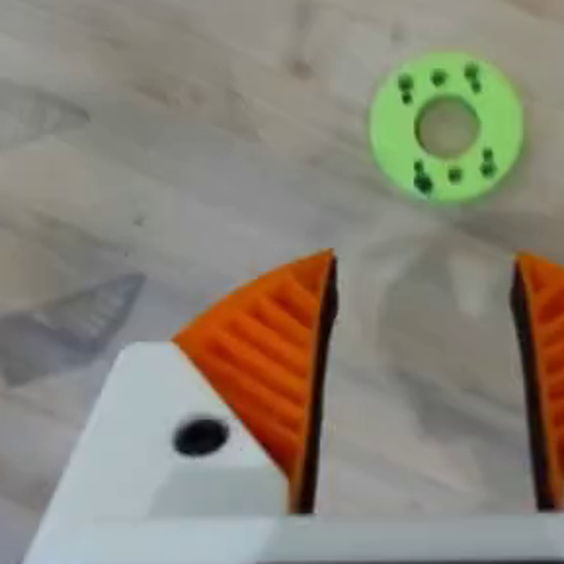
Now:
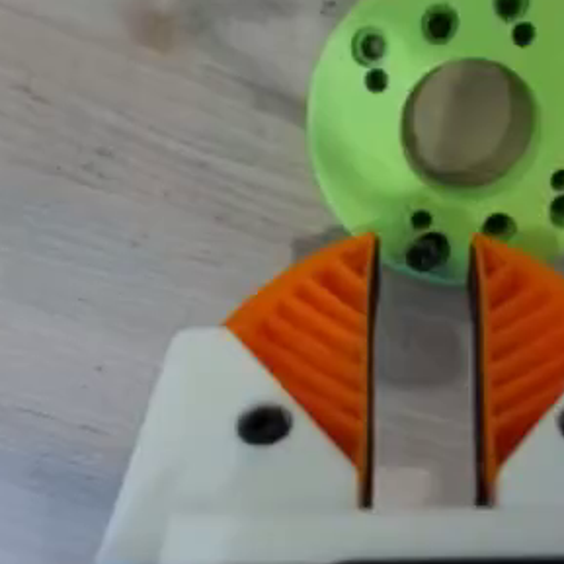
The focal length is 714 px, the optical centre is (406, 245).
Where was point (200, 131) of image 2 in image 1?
[311, 120]
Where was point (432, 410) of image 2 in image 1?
[410, 286]
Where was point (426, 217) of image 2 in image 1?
[421, 165]
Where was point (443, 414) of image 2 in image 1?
[416, 289]
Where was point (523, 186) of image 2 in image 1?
[470, 159]
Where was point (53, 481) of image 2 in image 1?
[189, 306]
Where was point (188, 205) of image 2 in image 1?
[298, 157]
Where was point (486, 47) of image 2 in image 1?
[459, 90]
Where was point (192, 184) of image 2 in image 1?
[302, 146]
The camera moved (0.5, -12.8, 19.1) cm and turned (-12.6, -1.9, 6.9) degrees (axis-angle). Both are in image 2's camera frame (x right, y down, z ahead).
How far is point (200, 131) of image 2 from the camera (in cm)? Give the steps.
In image 1: (311, 120)
Lens distortion: small
Without the rotation = (311, 120) rotated by (12.6, 1.9, -6.9) degrees = (305, -38)
Parallax in y = -38 − 131 = -169 px
Pixels from centre = -38 − 245 = -283 px
Depth = (focal length × move down − pixels from centre × move ahead) ÷ parallax = (714 × (-12.8) − (-283) × 19.1) ÷ (-169) = (-9139.2 − (-5405.3)) ÷ (-169) = -3733.9 ÷ (-169) = 22.1 cm
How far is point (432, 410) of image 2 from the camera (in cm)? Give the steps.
In image 1: (410, 286)
Lens distortion: small
Without the rotation = (410, 286) rotated by (12.6, 1.9, -6.9) degrees = (429, 126)
Parallax in y = 126 − 410 = -284 px
Pixels from centre = 126 − 245 = -119 px
Depth = (focal length × move down − pixels from centre × move ahead) ÷ parallax = (714 × (-12.8) − (-119) × 19.1) ÷ (-284) = (-9139.2 − (-2272.9)) ÷ (-284) = -6866.3 ÷ (-284) = 24.2 cm
